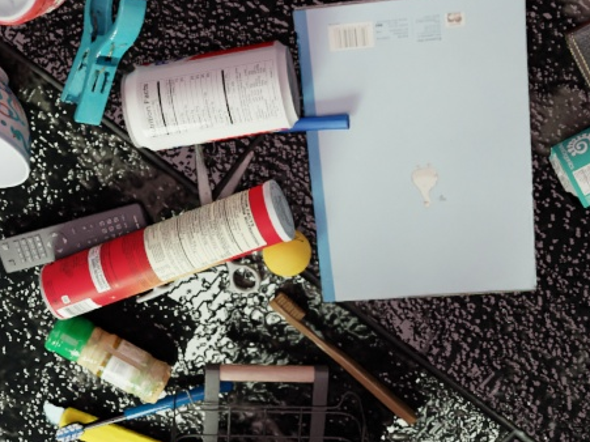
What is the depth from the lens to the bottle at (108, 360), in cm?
105.9
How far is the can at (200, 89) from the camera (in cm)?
95.8
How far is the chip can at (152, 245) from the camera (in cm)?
100.1
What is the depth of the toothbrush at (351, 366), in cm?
104.1
